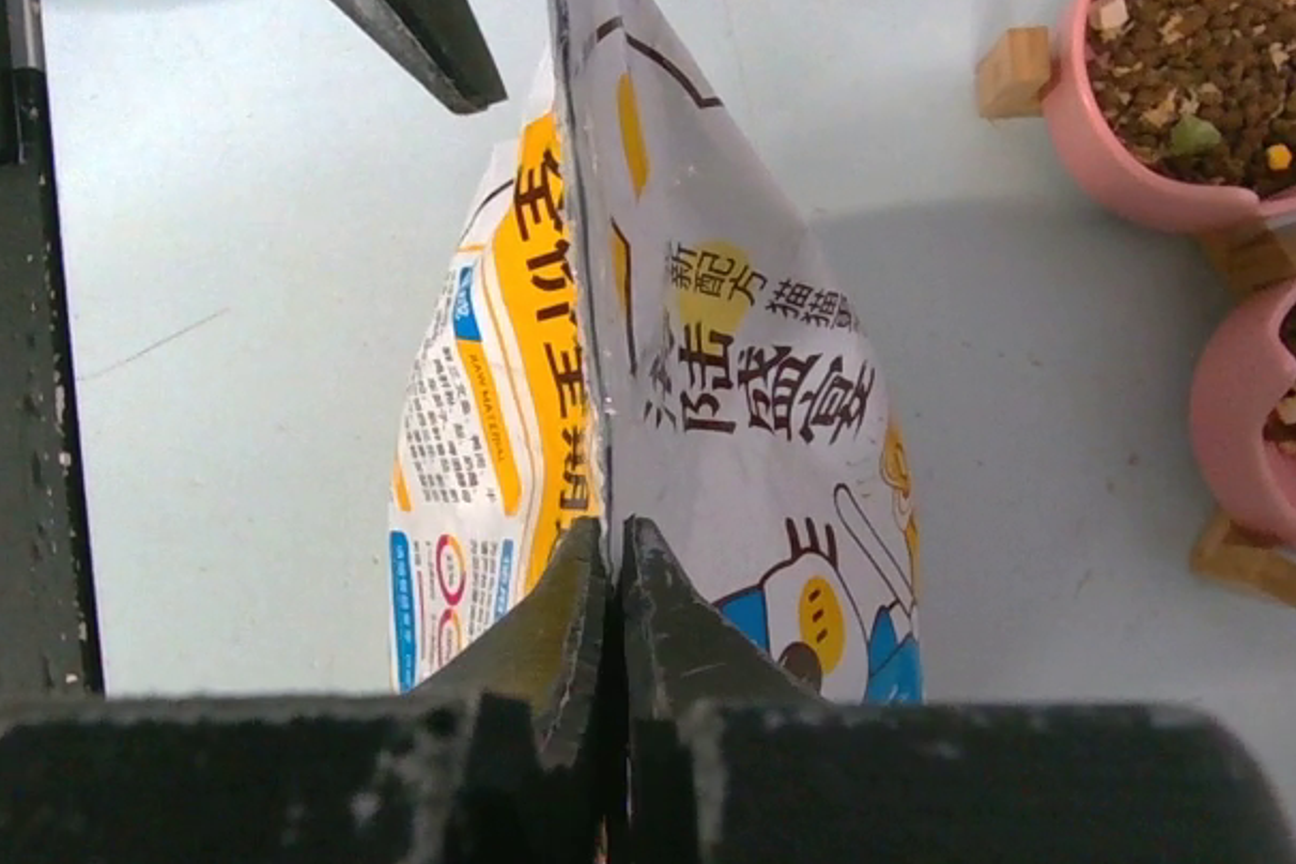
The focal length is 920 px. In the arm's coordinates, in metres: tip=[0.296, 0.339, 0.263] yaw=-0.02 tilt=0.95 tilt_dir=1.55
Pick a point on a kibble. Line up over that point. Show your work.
Kibble: at (1220, 67)
Going straight down, the gripper lands at: (620, 504)
Gap right in the picture ≈ 0.236 m
Gap up in the picture ≈ 0.170 m
Picture right, in the arm's axes = (cos(yaw), sin(yaw)) = (cos(-0.02), sin(-0.02)) = (1.000, -0.020)
Picture up, in the arm's axes = (-sin(yaw), cos(yaw)) = (0.020, 1.000)
Move = gap right × picture right + gap up × picture up = 0.236 × (1.000, -0.020) + 0.170 × (0.020, 1.000) = (0.239, 0.165) m
Goal = tip + move = (0.296, 0.339) + (0.239, 0.165) = (0.535, 0.504) m
Distance to move = √(0.239² + 0.165²) = 0.290 m
Lined up before the move (within 0.02 m)? 0.290 ≥ 0.02, so no
